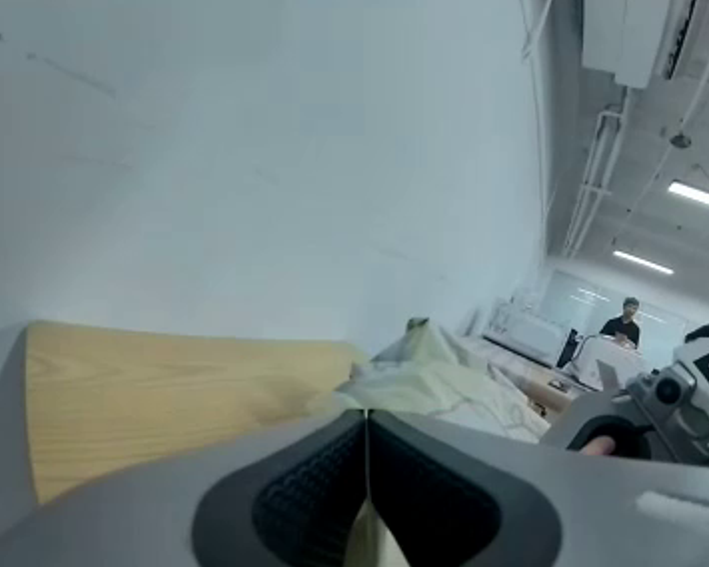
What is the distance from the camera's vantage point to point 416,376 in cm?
24.8

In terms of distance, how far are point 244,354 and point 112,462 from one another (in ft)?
0.875

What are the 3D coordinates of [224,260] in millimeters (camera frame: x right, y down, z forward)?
(-182, -31, 403)

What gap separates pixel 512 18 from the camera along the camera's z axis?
81.7 cm

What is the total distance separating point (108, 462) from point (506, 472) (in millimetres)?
244

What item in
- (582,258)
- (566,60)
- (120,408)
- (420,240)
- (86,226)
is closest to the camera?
(120,408)

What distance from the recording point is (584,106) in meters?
2.104

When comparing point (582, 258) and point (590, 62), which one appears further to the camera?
point (582, 258)

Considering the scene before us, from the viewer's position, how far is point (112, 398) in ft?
0.718

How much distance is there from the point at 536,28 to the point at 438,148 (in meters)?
1.016

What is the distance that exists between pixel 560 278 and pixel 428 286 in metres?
4.688

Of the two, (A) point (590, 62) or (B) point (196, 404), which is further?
(A) point (590, 62)

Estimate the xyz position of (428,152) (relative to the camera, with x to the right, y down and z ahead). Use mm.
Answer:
(186, -330, 705)

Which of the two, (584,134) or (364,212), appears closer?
(364,212)

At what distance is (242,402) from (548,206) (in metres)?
3.946

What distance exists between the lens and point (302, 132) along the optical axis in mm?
417

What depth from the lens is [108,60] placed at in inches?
7.95

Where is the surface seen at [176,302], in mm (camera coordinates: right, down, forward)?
(-236, 28, 369)

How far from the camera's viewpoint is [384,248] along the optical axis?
28.09 inches

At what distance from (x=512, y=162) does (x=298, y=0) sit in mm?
1388

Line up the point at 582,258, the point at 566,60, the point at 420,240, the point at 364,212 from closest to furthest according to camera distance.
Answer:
1. the point at 364,212
2. the point at 420,240
3. the point at 566,60
4. the point at 582,258

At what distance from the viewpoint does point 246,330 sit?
47.9 cm

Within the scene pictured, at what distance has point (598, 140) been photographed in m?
2.108
